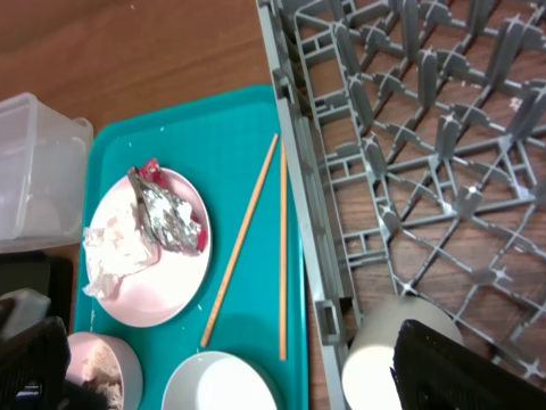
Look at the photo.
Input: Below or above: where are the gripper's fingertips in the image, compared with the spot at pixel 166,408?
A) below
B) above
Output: B)
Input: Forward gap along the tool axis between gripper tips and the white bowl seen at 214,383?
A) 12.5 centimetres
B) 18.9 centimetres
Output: B)
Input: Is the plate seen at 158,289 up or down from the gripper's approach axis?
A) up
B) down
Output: B)
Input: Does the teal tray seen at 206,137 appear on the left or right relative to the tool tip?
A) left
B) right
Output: A)
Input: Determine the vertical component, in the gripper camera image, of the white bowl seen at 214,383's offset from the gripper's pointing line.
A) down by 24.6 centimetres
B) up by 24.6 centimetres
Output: A)
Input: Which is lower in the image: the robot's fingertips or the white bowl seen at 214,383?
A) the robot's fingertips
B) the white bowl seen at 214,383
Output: B)
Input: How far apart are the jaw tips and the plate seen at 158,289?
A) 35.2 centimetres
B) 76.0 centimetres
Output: A)
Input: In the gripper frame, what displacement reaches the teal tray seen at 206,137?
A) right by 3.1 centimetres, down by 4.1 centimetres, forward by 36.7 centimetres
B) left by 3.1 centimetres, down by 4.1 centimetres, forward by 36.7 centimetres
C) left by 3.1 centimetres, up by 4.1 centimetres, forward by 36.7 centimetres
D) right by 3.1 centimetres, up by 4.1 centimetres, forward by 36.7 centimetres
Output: B)
